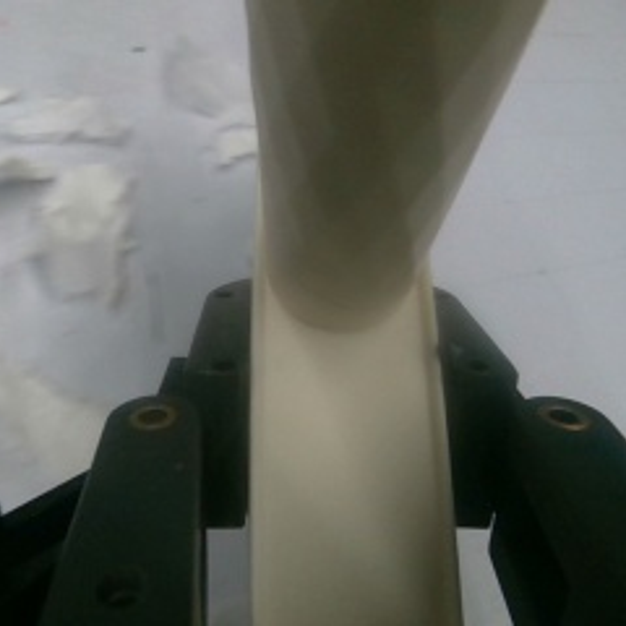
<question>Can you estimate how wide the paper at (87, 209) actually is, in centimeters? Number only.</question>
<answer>2.2</answer>
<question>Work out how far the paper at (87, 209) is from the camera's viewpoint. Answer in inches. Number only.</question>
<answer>6.4</answer>
